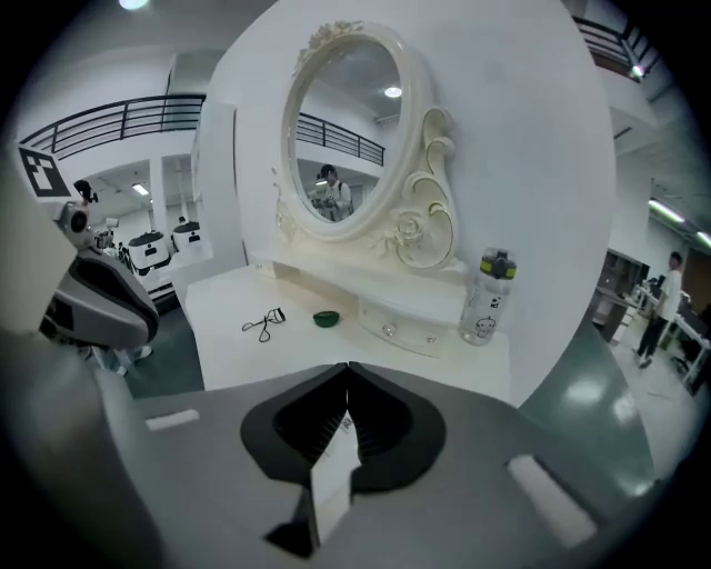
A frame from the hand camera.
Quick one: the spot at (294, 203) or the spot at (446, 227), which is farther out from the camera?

spot at (294, 203)

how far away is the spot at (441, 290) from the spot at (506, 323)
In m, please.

0.173

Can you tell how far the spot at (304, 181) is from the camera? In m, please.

0.528

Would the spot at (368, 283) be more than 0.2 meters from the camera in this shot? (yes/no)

Yes.

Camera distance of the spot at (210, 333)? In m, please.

0.304

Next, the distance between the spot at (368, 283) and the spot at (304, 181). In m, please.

0.457

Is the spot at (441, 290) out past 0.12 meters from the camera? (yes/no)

Yes.

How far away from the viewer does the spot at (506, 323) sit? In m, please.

0.271

